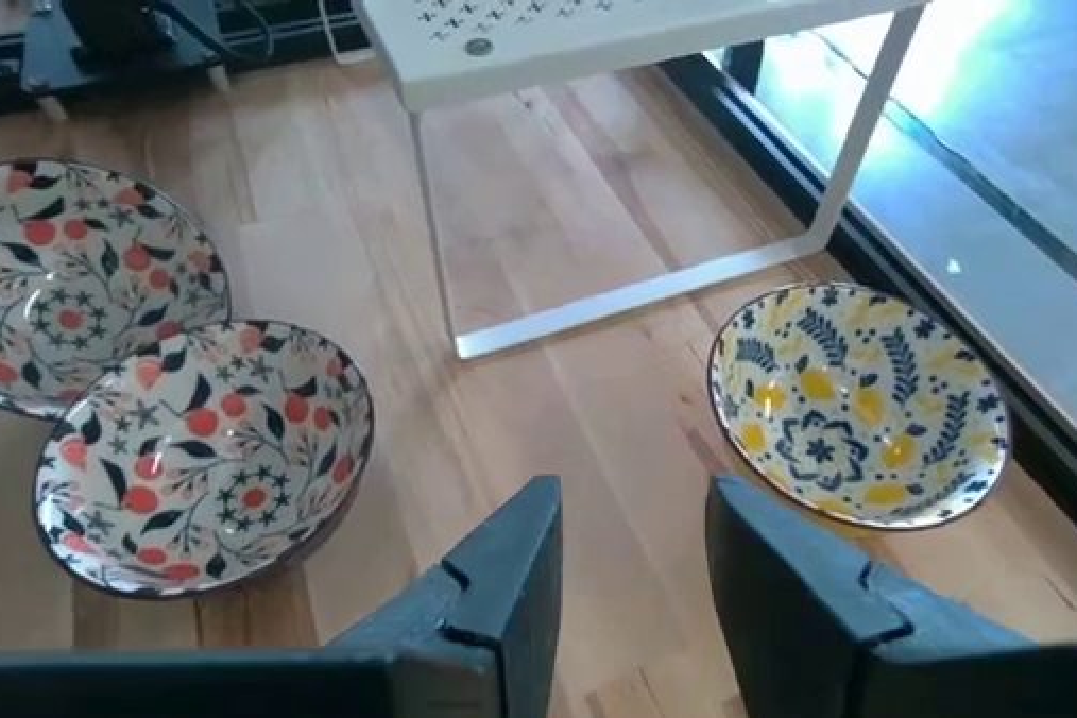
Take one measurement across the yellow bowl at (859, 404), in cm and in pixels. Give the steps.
Actual size: about 11.9 cm
Edges: (714, 340), (1002, 471)
Size in the image = sqrt((1002 - 714)^2 + (471 - 340)^2) = 316 px
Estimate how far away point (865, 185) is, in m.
1.78
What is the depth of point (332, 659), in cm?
3.5
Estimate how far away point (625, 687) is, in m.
0.26
